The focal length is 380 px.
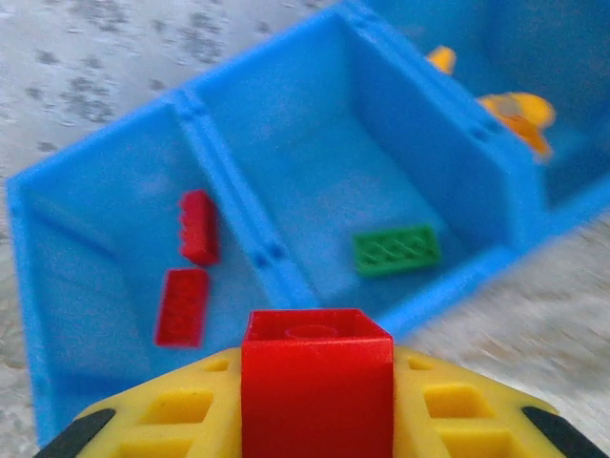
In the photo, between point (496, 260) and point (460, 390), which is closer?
point (460, 390)

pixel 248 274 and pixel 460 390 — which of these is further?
pixel 248 274

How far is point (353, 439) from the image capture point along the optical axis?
75mm

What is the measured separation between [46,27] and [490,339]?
1.331ft

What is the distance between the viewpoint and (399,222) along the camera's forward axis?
1.076 ft

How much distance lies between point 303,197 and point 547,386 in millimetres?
244

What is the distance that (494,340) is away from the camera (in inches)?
10.92

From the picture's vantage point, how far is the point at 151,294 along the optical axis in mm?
342

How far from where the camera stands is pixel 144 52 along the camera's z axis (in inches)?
12.71

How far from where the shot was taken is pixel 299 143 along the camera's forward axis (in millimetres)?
384

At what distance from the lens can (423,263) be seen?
11.30 inches

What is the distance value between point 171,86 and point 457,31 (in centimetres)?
29.1

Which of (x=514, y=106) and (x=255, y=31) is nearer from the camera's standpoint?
(x=514, y=106)

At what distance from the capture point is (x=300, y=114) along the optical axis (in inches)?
14.37

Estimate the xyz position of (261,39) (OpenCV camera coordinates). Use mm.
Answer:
(-48, -188, 369)

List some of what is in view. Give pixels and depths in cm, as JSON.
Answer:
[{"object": "blue bin", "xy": [286, 277], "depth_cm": 20.8}, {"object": "red brick", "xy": [315, 382], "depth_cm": 7.4}]

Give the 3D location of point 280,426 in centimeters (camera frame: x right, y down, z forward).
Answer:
(-0.6, 3.9, 7.4)

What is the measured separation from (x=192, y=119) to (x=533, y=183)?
9.21 inches
